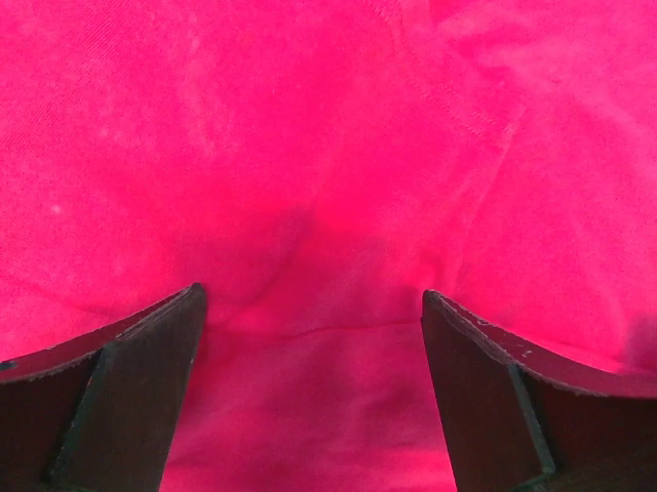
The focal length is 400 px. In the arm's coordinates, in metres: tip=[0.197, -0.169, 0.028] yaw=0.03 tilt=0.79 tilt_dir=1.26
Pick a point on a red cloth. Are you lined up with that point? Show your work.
Red cloth: at (322, 159)
Going straight down, the gripper lands at: (302, 287)
Gap right in the picture ~ 0.009 m
Gap up in the picture ~ 0.051 m
Picture right, in the arm's axes = (cos(yaw), sin(yaw)) = (cos(0.03), sin(0.03)) = (1.000, 0.030)
Picture up, in the arm's axes = (-sin(yaw), cos(yaw)) = (-0.030, 1.000)
Move = gap right * picture right + gap up * picture up = 0.009 * (1.000, 0.030) + 0.051 * (-0.030, 1.000) = (0.007, 0.051) m
New position = tip + move = (0.197, -0.169) + (0.007, 0.051) = (0.204, -0.118) m
Length of the move = sqrt(0.007**2 + 0.051**2) = 0.051 m
Lined up (within 0.02 m)? 0.051 >= 0.02, so no
